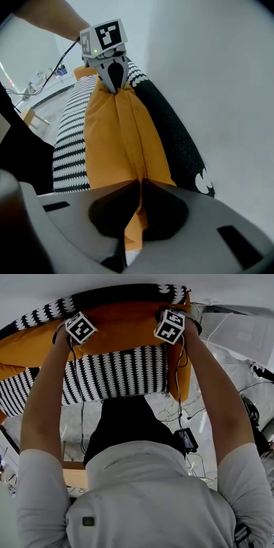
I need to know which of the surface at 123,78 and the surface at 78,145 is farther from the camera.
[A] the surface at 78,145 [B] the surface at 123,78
[A] the surface at 78,145
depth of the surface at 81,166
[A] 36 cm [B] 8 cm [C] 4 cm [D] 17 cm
[A] 36 cm
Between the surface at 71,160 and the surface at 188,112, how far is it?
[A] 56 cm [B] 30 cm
[A] 56 cm
